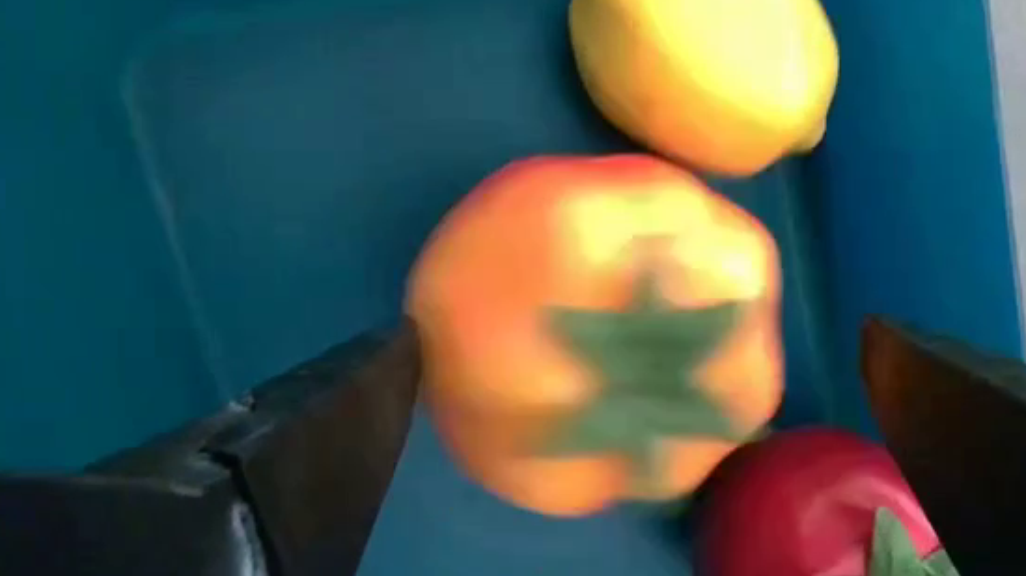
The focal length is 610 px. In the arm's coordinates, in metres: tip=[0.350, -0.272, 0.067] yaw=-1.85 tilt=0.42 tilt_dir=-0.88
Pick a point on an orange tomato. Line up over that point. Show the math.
Orange tomato: at (601, 330)
Going straight down, the gripper lands at: (624, 347)
Error right in the picture ≈ -0.004 m
Error up in the picture ≈ 0.003 m
Picture right, in the arm's axes = (cos(yaw), sin(yaw)) = (cos(-1.85), sin(-1.85)) = (-0.276, -0.961)
Picture up, in the arm's axes = (-sin(yaw), cos(yaw)) = (0.961, -0.276)
Move = error right * picture right + error up * picture up = -0.004 * (-0.276, -0.961) + 0.003 * (0.961, -0.276) = (0.004, 0.003) m
New position = tip + move = (0.350, -0.272) + (0.004, 0.003) = (0.354, -0.269) m
Distance to move = sqrt(0.004^2 + 0.003^2) = 0.005 m
Lined up to begin with (within 0.02 m)? 0.005 < 0.02, so yes
